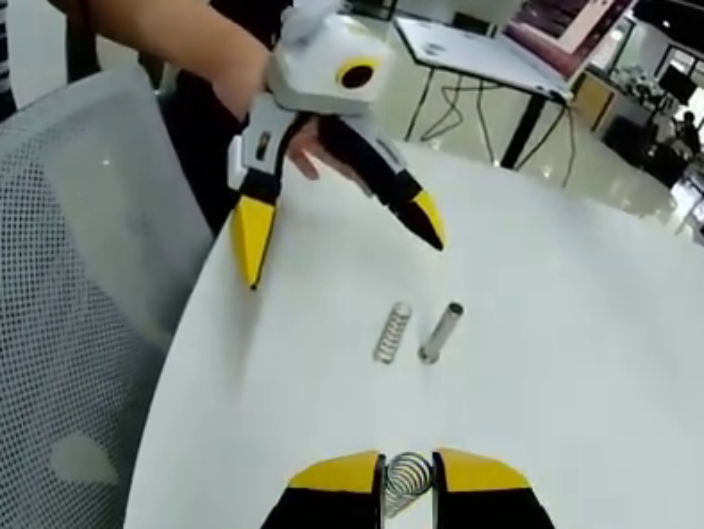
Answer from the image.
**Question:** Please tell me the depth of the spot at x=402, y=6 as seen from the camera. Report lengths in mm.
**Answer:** 4209

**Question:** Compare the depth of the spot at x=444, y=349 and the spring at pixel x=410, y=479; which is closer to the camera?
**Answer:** spring at pixel x=410, y=479

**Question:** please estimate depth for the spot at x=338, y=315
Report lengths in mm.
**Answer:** 290

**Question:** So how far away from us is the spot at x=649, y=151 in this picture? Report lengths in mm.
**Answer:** 3451

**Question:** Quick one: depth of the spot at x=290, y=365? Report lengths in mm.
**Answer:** 251

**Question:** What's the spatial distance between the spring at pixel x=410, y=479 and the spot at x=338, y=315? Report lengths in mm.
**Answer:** 183

